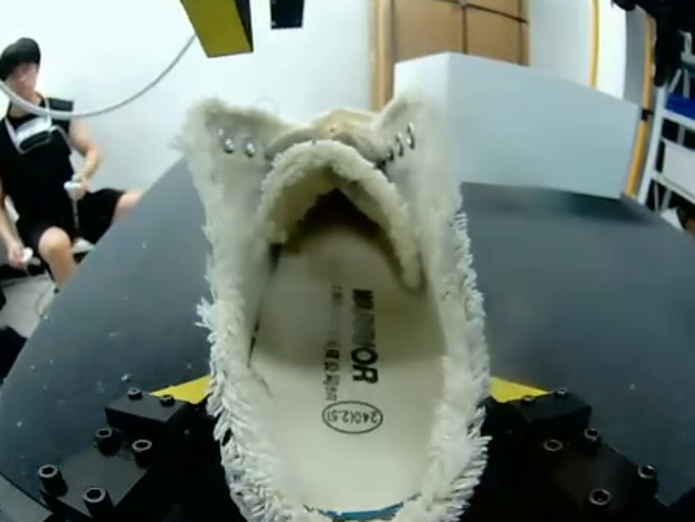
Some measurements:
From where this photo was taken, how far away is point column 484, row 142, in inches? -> 12.6 inches.
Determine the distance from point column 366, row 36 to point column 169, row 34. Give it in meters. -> 0.936 meters.
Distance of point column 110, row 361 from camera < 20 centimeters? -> Yes.
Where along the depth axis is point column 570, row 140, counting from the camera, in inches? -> 12.2 inches.
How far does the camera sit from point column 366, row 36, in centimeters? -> 124.6 centimeters.
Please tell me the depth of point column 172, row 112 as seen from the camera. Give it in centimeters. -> 130.6 centimeters.
